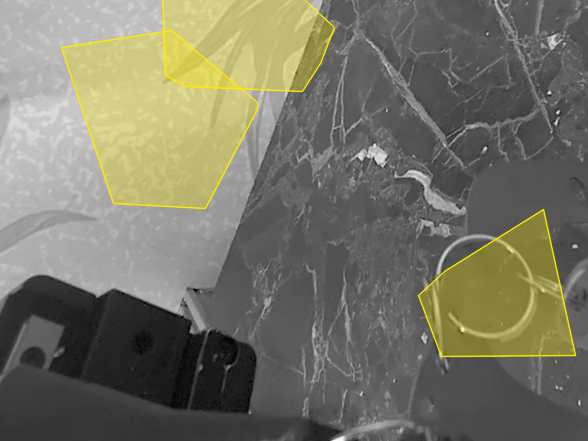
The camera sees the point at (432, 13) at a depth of 0.468 metres.
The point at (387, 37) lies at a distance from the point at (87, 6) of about 0.331 metres.
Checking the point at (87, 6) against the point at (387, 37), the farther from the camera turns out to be the point at (87, 6).
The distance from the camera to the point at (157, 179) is 0.750 metres.
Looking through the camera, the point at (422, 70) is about 0.463 metres away.
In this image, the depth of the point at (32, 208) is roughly 0.717 metres.
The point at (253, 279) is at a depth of 0.643 metres.
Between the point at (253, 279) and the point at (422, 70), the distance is 0.278 metres.
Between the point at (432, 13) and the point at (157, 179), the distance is 0.399 metres.
